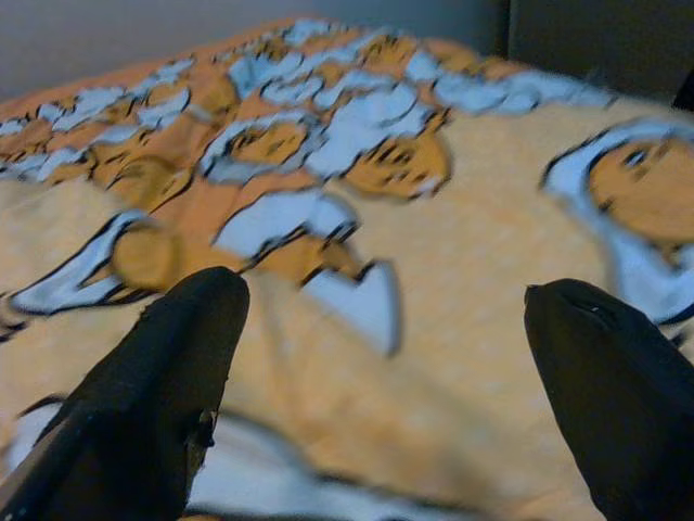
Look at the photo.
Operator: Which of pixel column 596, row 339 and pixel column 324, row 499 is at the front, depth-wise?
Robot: pixel column 596, row 339
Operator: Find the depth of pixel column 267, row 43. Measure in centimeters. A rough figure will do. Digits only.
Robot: 90
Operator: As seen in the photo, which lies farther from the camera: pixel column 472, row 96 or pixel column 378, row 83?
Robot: pixel column 378, row 83
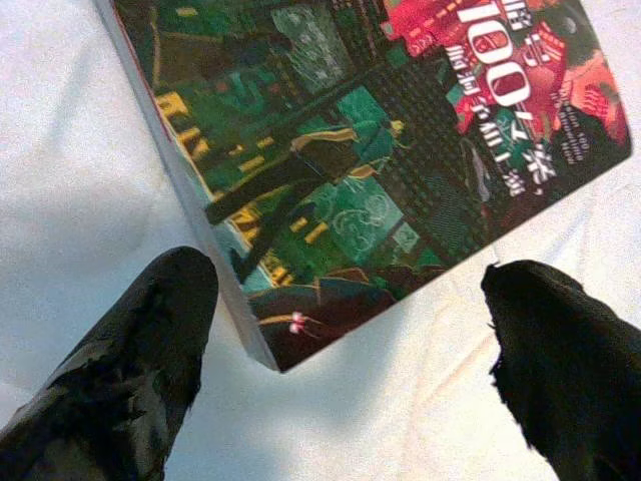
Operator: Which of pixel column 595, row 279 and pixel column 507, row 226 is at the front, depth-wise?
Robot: pixel column 507, row 226
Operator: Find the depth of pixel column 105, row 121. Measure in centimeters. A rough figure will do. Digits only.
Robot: 13
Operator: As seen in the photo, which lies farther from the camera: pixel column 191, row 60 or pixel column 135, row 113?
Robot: pixel column 135, row 113
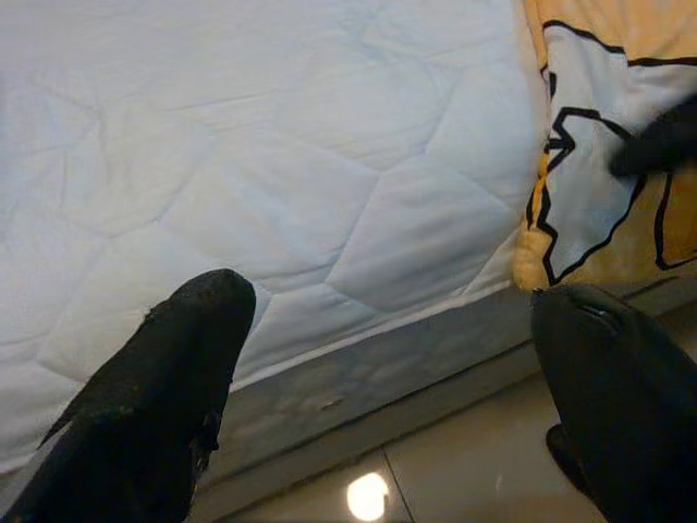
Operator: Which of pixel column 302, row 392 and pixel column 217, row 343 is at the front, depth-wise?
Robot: pixel column 217, row 343
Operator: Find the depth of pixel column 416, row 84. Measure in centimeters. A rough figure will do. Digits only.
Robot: 31
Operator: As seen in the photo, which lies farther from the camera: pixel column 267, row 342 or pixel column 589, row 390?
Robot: pixel column 267, row 342
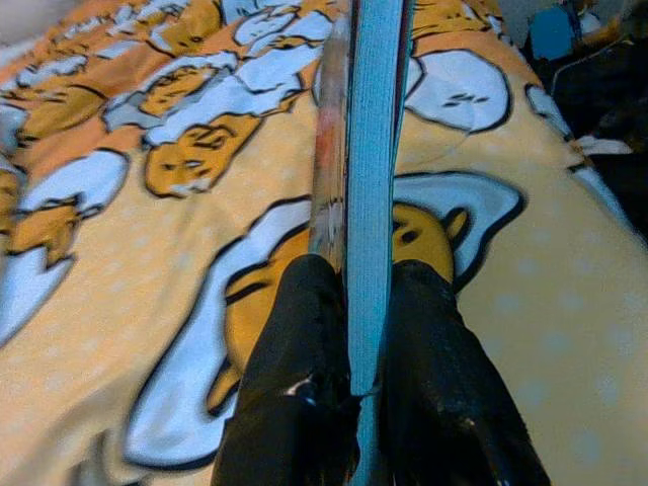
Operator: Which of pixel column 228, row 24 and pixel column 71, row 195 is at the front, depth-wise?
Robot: pixel column 71, row 195
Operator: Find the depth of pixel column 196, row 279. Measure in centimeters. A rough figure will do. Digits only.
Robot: 26
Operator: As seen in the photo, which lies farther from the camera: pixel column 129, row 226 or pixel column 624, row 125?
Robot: pixel column 624, row 125
